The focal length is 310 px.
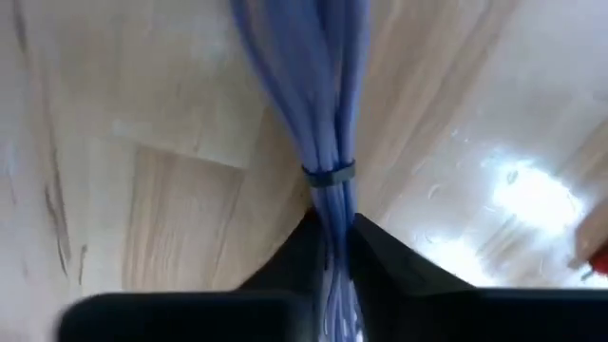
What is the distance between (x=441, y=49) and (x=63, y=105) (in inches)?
3.34

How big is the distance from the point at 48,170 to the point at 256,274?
0.191 feet

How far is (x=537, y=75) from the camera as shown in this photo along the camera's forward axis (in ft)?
0.251

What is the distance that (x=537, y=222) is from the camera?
0.361 ft

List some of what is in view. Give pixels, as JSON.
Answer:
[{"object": "bundled strands", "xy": [331, 205]}, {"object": "dark tie", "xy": [327, 176]}]

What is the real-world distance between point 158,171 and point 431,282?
7.1 cm

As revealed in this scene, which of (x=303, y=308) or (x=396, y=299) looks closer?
(x=303, y=308)

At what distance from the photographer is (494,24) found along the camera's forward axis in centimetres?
6.8

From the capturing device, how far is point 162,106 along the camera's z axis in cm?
7.0

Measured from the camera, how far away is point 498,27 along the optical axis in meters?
0.068

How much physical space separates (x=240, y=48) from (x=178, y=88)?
17mm

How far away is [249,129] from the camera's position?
7.8cm

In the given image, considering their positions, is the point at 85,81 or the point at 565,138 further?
the point at 565,138

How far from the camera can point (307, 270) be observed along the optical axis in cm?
6.5

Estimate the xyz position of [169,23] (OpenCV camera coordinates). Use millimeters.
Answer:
(-27, -29, 60)

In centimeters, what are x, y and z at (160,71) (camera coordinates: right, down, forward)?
(-3.2, -2.1, 6.5)

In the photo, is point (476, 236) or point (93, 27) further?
point (476, 236)

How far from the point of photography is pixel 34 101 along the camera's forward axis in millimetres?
65
